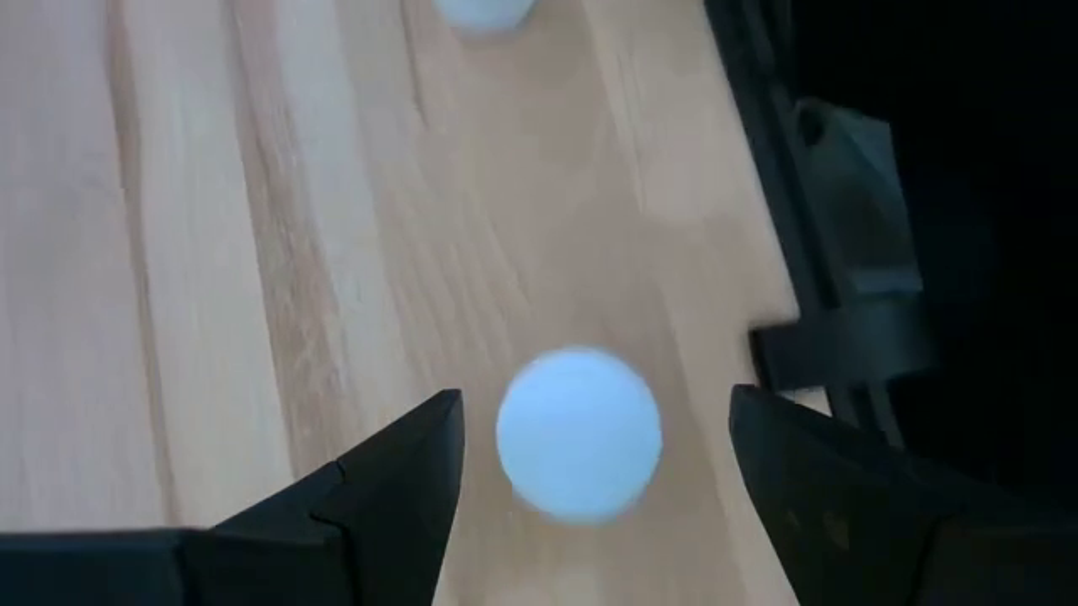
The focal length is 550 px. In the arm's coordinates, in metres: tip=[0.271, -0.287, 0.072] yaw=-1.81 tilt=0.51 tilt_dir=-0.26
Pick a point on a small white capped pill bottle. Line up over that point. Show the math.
Small white capped pill bottle: at (576, 431)
Going straight down, the gripper lands at: (592, 403)
Error right in the picture ≈ -0.004 m
Error up in the picture ≈ -0.006 m
Picture right, in the arm's axes = (cos(yaw), sin(yaw)) = (cos(-1.81), sin(-1.81)) = (-0.237, -0.972)
Picture up, in the arm's axes = (-sin(yaw), cos(yaw)) = (0.972, -0.237)
Move = error right × picture right + error up × picture up = -0.004 × (-0.237, -0.972) + (-0.006) × (0.972, -0.237) = (-0.005, 0.005) m
Target = tip + move = (0.271, -0.287) + (-0.005, 0.005) = (0.266, -0.282) m
Length of the move = √((-0.005)² + 0.005²) = 0.007 m
Lined up before the move (within 0.02 m)? 0.007 < 0.02, so yes
